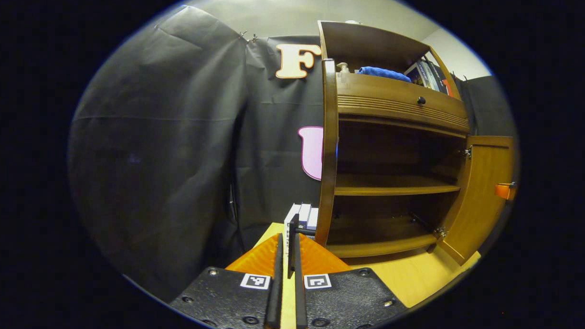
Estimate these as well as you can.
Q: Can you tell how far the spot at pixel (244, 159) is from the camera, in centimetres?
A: 67.5 cm
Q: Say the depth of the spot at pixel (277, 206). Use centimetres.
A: 78.1 cm
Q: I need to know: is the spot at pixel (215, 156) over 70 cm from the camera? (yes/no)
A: No
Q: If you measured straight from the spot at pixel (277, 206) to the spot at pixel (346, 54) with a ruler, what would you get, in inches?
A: 39.8 in
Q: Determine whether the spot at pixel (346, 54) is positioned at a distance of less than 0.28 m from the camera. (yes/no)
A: No
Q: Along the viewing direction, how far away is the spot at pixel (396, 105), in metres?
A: 0.305 m
